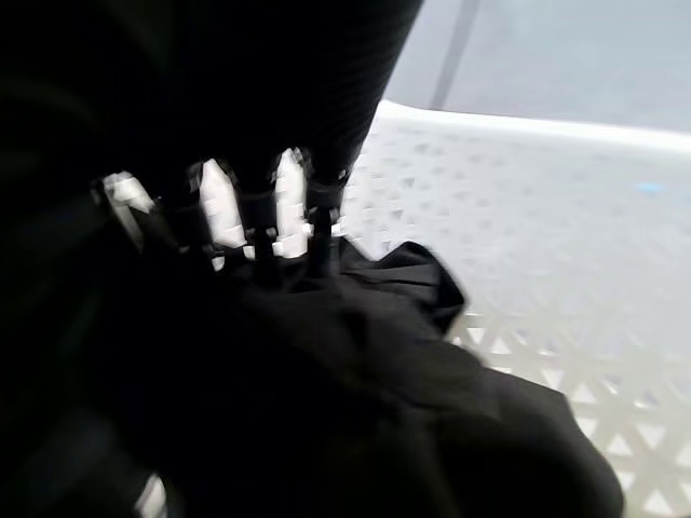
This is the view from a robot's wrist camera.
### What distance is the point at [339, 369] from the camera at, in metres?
I'd estimate 0.078 m.

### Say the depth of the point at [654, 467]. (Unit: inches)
It's 5.7 in away.

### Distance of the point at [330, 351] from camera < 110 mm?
yes

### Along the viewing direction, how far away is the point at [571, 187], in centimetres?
The depth is 20.0 cm.

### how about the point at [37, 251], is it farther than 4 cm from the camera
yes

